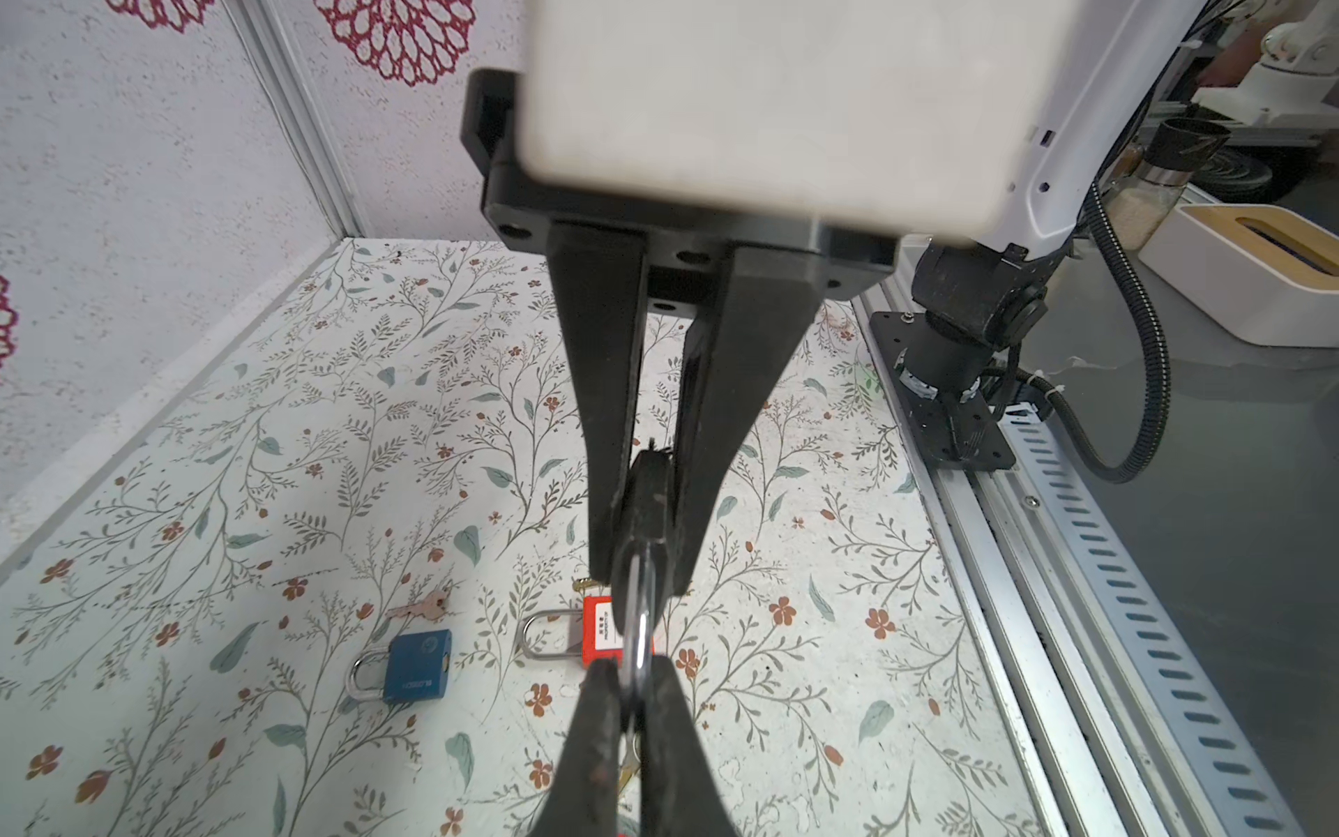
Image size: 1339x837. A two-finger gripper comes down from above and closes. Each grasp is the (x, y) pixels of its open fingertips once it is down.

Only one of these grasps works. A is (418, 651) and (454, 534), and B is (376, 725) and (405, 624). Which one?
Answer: B

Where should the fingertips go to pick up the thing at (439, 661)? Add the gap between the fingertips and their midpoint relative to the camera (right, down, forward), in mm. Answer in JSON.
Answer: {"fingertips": [[384, 727], [406, 624]], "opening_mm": 58, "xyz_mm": [-149, 155, 301]}

